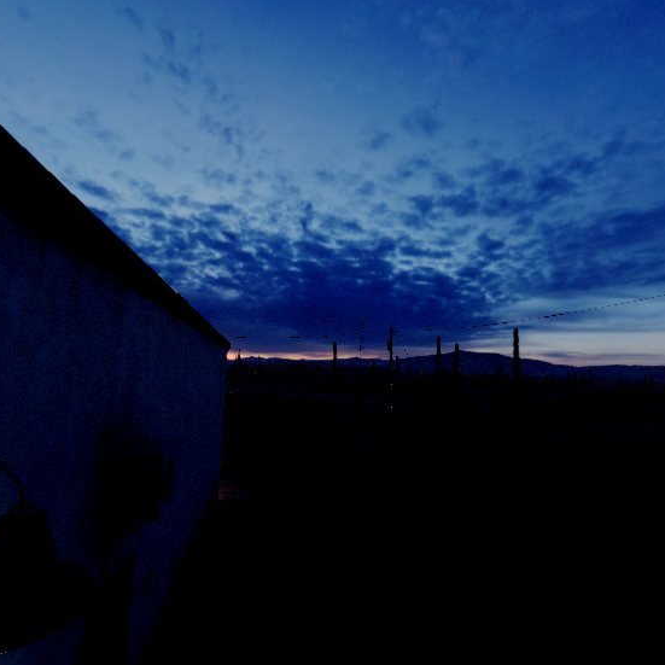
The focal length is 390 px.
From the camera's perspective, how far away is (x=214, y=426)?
10.2 m

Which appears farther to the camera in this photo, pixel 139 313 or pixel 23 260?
pixel 139 313

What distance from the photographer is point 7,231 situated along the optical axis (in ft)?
5.96

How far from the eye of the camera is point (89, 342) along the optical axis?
8.96 feet

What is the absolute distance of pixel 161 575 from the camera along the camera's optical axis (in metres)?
5.20

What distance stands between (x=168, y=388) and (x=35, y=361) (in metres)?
3.10

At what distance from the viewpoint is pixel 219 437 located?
1156cm

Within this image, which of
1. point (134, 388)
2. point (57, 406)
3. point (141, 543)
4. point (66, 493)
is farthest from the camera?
point (141, 543)

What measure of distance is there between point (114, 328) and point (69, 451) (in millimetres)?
1045

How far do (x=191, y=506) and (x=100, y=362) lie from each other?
215 inches

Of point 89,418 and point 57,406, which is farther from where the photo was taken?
point 89,418

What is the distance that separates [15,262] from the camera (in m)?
1.88

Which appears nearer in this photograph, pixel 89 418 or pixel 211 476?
pixel 89 418

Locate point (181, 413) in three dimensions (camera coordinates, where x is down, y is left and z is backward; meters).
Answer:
(1.27, 2.53, -5.99)

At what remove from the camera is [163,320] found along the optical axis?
4661 mm

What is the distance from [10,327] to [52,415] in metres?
0.68

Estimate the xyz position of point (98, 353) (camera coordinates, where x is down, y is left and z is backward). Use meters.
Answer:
(0.16, 1.85, -2.88)

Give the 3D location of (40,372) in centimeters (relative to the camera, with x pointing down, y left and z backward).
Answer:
(23, 171, -214)

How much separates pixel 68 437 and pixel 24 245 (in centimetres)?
126

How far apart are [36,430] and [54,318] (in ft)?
2.13

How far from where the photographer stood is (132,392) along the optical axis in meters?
3.67

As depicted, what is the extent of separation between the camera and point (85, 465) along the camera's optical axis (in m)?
2.75

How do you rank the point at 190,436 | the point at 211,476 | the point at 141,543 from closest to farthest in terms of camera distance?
the point at 141,543, the point at 190,436, the point at 211,476
